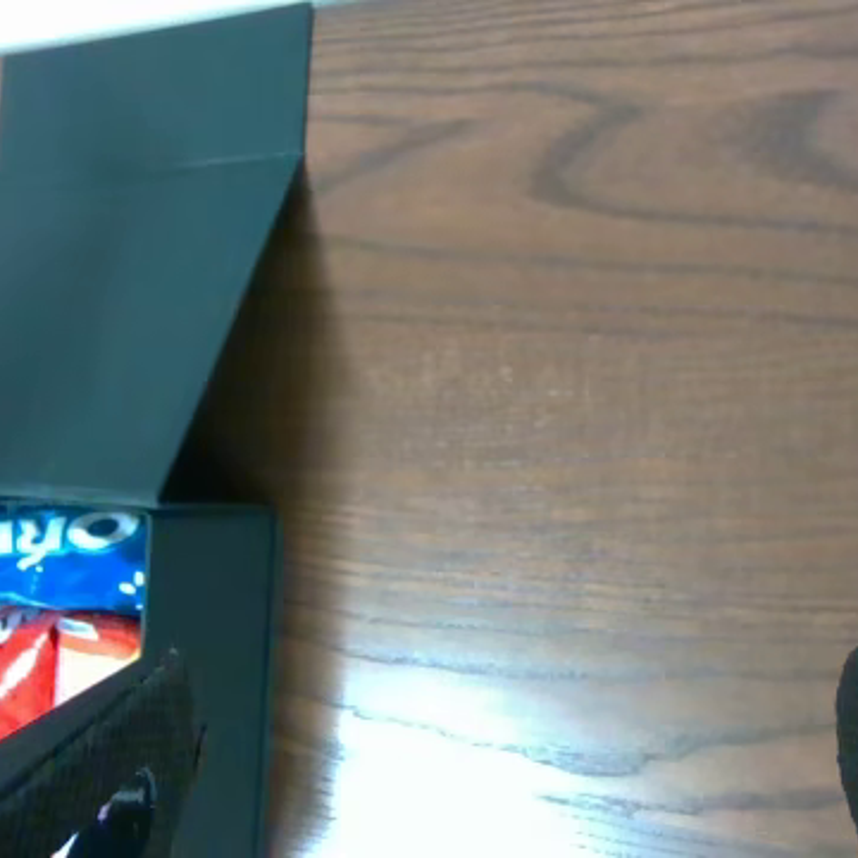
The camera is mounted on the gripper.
Looking at a transparency of this image from the side where it reads correctly, is the blue packet located at (44,556) to the right or left?

Left.

Which edge of the photo, right or left, is the blue packet located at (44,556) nearer to?

Left.

Turned upside down by a half turn, would the image show the lid located at (27,394) in its left half?

No.

